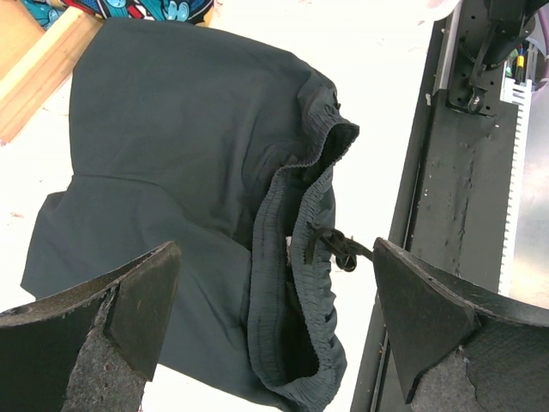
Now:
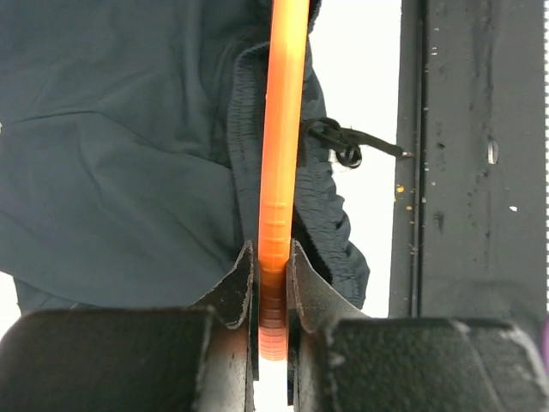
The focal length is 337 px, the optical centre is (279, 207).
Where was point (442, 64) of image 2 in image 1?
[430, 204]
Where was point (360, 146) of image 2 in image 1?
[357, 256]
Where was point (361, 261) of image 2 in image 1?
[341, 353]
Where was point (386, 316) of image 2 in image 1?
[350, 402]
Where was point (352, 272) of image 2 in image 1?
[333, 362]
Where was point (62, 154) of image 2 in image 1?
[119, 210]
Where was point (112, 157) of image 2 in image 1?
[162, 224]
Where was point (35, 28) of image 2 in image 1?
[121, 101]
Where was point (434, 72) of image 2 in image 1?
[423, 209]
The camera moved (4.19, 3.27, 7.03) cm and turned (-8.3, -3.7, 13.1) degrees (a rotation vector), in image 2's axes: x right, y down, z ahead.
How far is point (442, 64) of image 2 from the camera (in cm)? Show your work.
Match in image 1: (430, 204)
Lens distortion: small
Without the rotation = (430, 204) rotated by (8.3, 3.7, -13.1) degrees = (449, 116)
Disparity in y = 116 − 64 = 52 px
Pixels from centre = 116 − 207 = -91 px
Depth = (focal length × move down − pixels from centre × move ahead) ÷ disparity = (337 × 3.27 − (-91) × 7.03) ÷ 52 = (1101.99 − (-639.73)) ÷ 52 = 1741.72 ÷ 52 = 33.5 cm
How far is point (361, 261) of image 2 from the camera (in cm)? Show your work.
Match in image 1: (341, 353)
Lens distortion: small
Without the rotation = (341, 353) rotated by (8.3, 3.7, -13.1) degrees = (385, 281)
Disparity in x = 385 − 361 = 24 px
Pixels from centre = 385 − 279 = 106 px
Depth = (focal length × move right − pixels from centre × move ahead) ÷ disparity = (337 × 4.19 − 106 × 7.03) ÷ 24 = (1412.03 − 745.18) ÷ 24 = 666.85 ÷ 24 = 27.8 cm
